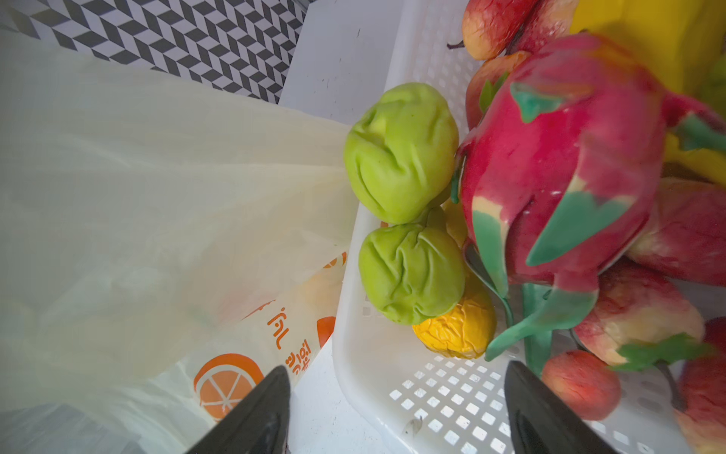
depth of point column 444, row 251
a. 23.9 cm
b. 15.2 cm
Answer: b.
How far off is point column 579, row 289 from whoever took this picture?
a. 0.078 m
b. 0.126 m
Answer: b.
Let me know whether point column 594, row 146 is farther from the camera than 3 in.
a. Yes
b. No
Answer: a.
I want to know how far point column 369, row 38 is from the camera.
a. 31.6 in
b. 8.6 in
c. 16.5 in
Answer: c.
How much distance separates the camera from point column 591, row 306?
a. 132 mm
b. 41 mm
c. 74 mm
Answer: a.
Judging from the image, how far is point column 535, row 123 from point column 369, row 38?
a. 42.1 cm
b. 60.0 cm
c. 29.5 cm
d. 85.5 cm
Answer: a.
